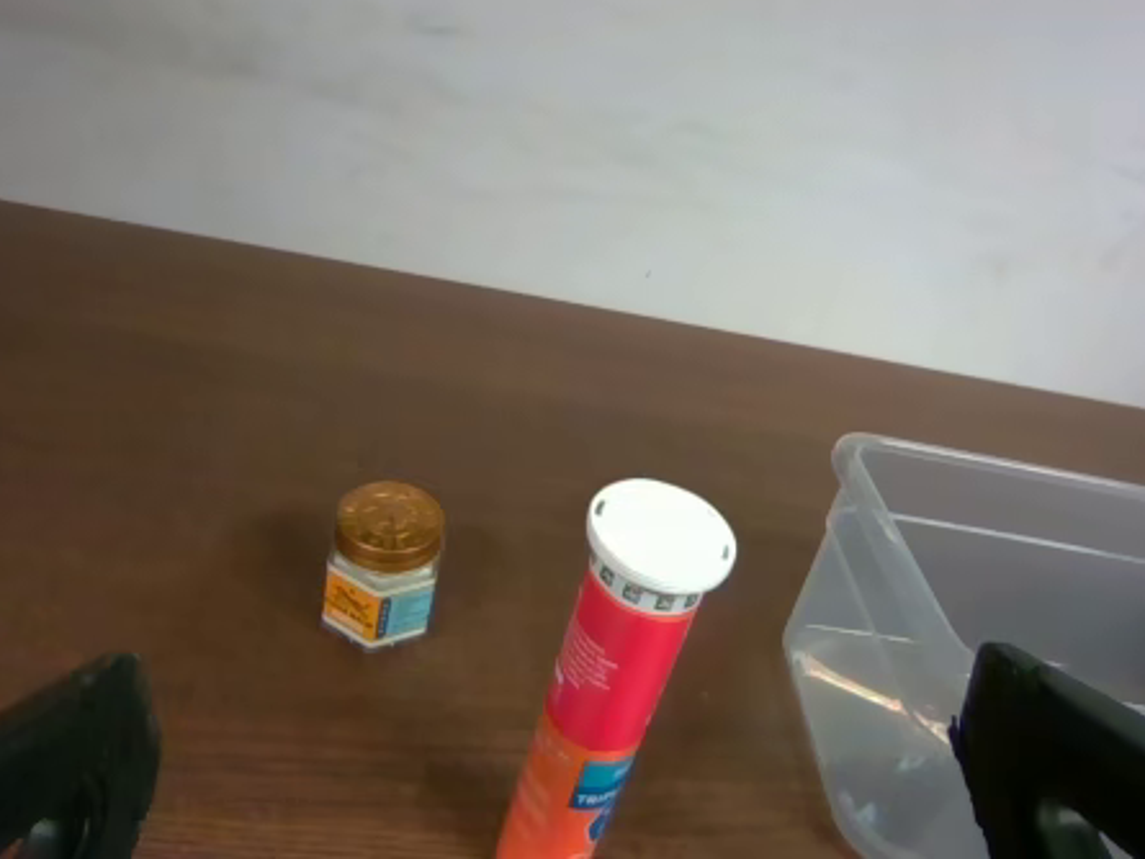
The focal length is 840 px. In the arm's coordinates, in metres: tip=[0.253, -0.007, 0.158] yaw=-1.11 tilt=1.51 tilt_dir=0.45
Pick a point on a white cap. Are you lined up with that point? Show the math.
White cap: at (662, 538)
Spot straight below the gripper: below the picture
Offset right in the picture ≈ 0.030 m
Offset up in the picture ≈ 0.077 m
Picture right, in the arm's axes = (cos(yaw), sin(yaw)) = (cos(-1.11), sin(-1.11)) = (0.445, -0.896)
Picture up, in the arm's axes = (-sin(yaw), cos(yaw)) = (0.896, 0.445)
Move = offset right × picture right + offset up × picture up = 0.030 × (0.445, -0.896) + 0.077 × (0.896, 0.445) = (0.082, 0.007) m
Target = tip + move = (0.253, -0.007) + (0.082, 0.007) = (0.335, 0.000) m
Distance to move = √(0.082² + 0.007²) = 0.082 m
Lined up (within 0.02 m)? 0.082 ≥ 0.02, so no
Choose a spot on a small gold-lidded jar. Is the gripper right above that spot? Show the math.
Small gold-lidded jar: at (387, 567)
Spot straight below the gripper: below the picture
Offset right in the picture ≈ -0.034 m
Offset up in the picture ≈ 0.160 m
Picture right, in the arm's axes = (cos(yaw), sin(yaw)) = (cos(-1.11), sin(-1.11)) = (0.445, -0.896)
Picture up, in the arm's axes = (-sin(yaw), cos(yaw)) = (0.896, 0.445)
Move = offset right × picture right + offset up × picture up = -0.034 × (0.445, -0.896) + 0.160 × (0.896, 0.445) = (0.128, 0.102) m
Target = tip + move = (0.253, -0.007) + (0.128, 0.102) = (0.381, 0.095) m
Distance to move = √(0.128² + 0.102²) = 0.164 m
Lined up (within 0.02 m)? 0.164 ≥ 0.02, so no
